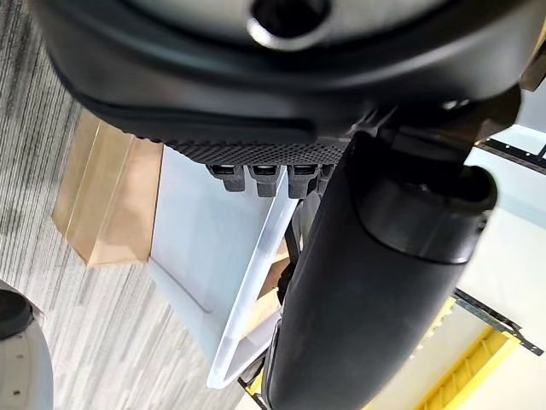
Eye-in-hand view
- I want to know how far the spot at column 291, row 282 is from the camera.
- approximately 7.9 cm
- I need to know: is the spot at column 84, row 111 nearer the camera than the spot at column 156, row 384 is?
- yes
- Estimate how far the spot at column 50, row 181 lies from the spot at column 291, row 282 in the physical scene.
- approximately 65.6 cm
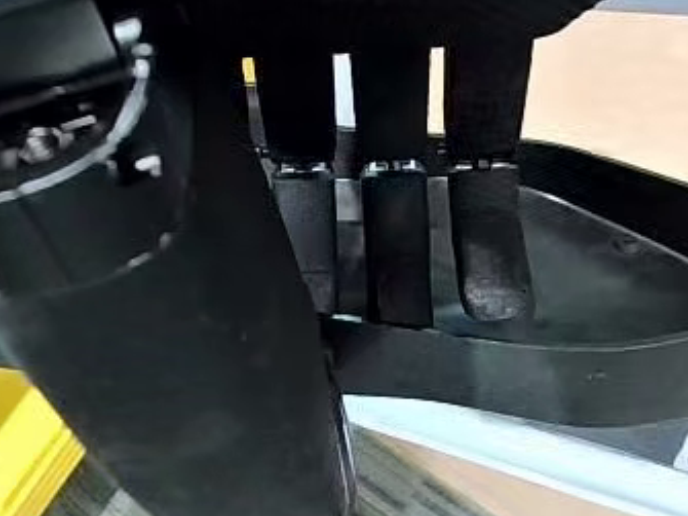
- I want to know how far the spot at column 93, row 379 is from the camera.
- approximately 6.3 cm
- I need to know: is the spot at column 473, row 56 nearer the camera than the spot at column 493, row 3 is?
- no
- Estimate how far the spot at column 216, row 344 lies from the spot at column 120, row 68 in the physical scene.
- approximately 2.9 cm
